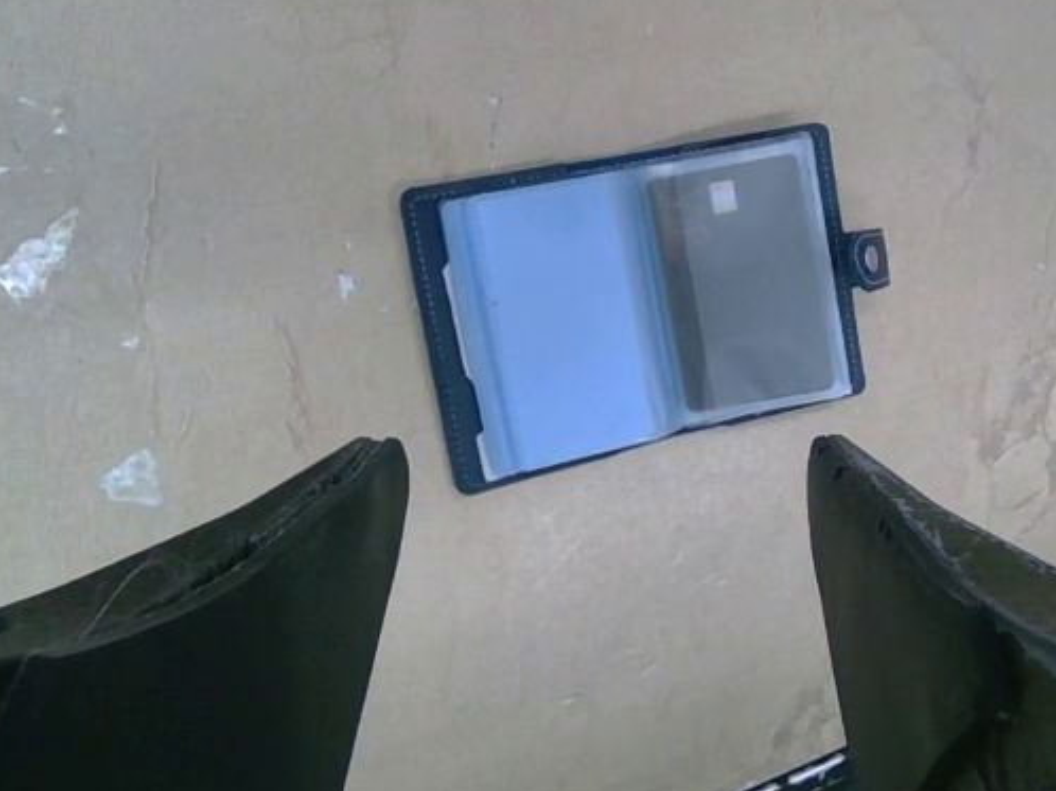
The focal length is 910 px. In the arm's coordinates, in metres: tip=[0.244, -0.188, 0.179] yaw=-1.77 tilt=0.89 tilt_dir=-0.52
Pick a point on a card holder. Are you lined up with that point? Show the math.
Card holder: at (635, 278)
Where the gripper would land, going straight down: (444, 378)
Offset right in the image ~ 0.064 m
Offset up in the image ~ 0.032 m
Image right, in the arm's axes = (cos(yaw), sin(yaw)) = (cos(-1.77), sin(-1.77)) = (-0.198, -0.980)
Image up, in the arm's axes = (-sin(yaw), cos(yaw)) = (0.980, -0.198)
Move = offset right * image right + offset up * image up = 0.064 * (-0.198, -0.980) + 0.032 * (0.980, -0.198) = (0.019, -0.069) m
Target = tip + move = (0.244, -0.188) + (0.019, -0.069) = (0.263, -0.257) m
Length of the move = sqrt(0.019**2 + (-0.069)**2) = 0.072 m
Lined up (within 0.02 m)? 0.072 >= 0.02, so no
